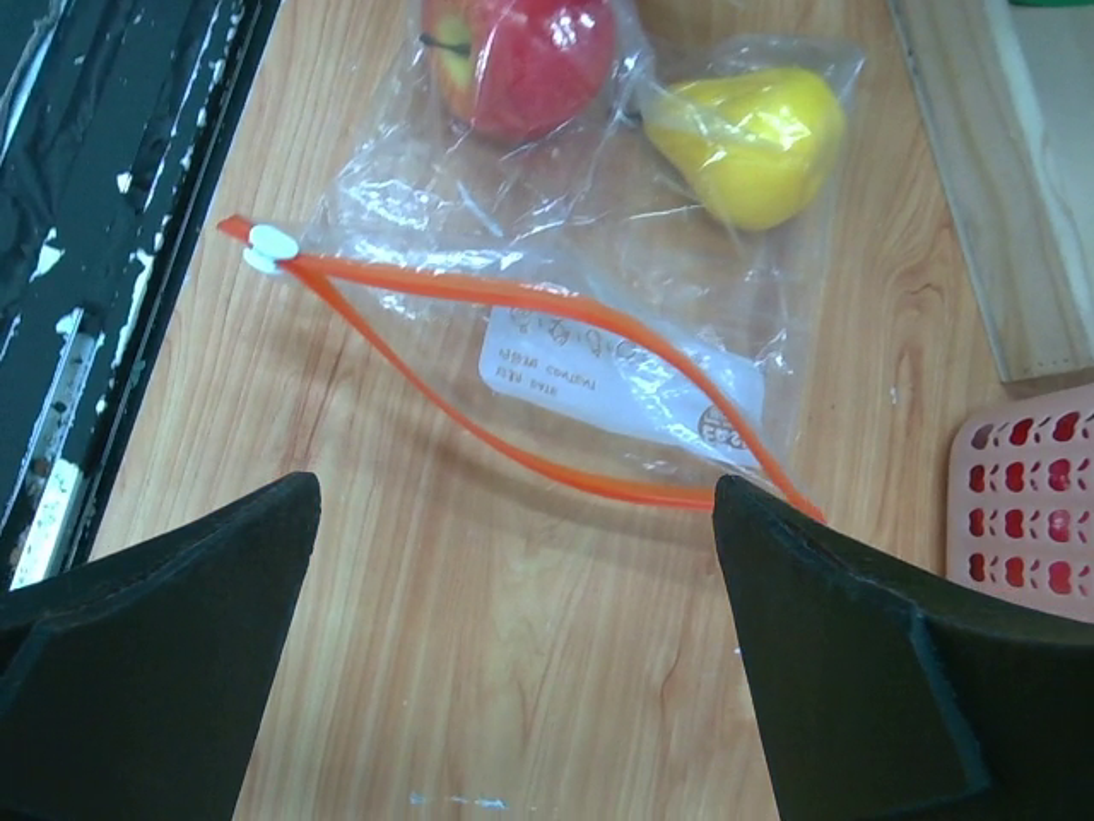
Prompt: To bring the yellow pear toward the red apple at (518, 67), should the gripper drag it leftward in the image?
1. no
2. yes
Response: 2.

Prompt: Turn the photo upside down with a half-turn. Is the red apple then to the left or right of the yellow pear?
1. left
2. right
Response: 2.

